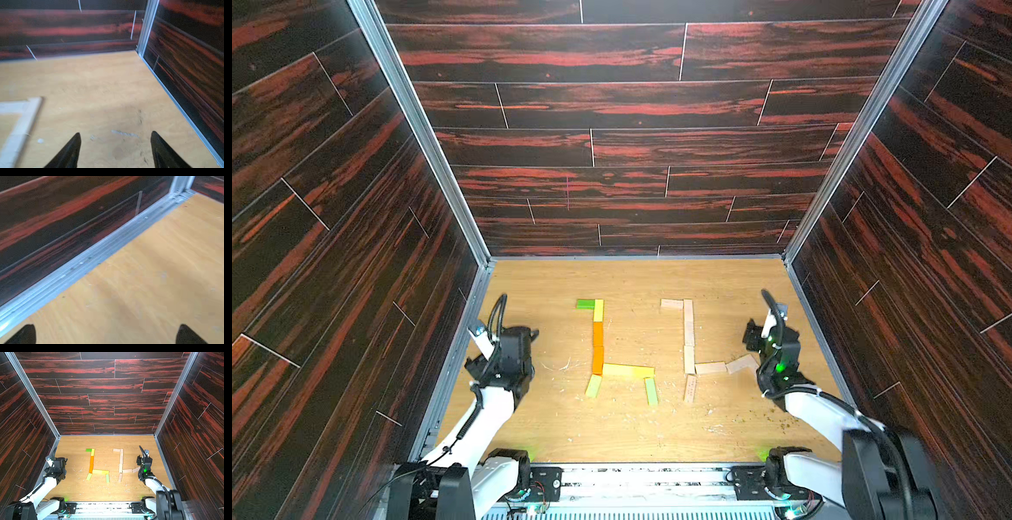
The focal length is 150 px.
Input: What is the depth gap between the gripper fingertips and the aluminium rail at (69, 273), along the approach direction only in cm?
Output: The aluminium rail at (69, 273) is 19.0cm ahead.
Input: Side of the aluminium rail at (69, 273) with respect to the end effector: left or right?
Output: Should be left.
